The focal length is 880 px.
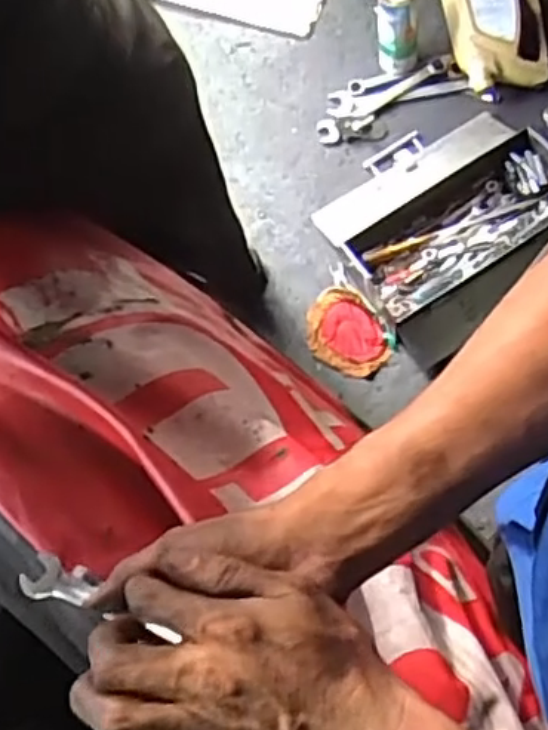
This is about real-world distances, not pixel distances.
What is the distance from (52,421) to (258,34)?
64.13 inches

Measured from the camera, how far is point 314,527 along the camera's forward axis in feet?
1.510

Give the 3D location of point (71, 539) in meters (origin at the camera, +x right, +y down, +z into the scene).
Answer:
(-0.129, 0.112, 0.584)

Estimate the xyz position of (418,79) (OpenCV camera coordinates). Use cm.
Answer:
(32.6, -64.6, 194.6)

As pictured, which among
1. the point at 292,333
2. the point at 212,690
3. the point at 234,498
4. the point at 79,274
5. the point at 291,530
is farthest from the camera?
the point at 292,333

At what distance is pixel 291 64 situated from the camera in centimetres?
201.3

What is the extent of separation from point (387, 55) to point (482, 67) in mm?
213

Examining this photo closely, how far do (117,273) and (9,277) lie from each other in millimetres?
88

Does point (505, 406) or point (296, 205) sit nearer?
point (505, 406)

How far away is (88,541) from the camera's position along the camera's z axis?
583 mm

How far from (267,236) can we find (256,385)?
3.886ft

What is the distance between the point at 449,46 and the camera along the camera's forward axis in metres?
1.961

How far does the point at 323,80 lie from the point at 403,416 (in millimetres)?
1647

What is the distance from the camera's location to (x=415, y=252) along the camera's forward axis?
5.837 ft

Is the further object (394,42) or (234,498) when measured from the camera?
(394,42)

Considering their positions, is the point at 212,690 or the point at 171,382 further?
the point at 171,382

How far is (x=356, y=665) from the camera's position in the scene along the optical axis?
0.424 m

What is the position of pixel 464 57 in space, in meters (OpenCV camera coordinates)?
(0.413, -0.669, 1.861)

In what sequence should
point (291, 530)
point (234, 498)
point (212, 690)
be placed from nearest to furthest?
point (212, 690) → point (291, 530) → point (234, 498)

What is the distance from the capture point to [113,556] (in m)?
0.581

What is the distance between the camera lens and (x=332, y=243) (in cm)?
182.6

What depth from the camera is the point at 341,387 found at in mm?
1762

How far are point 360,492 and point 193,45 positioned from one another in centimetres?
178.6
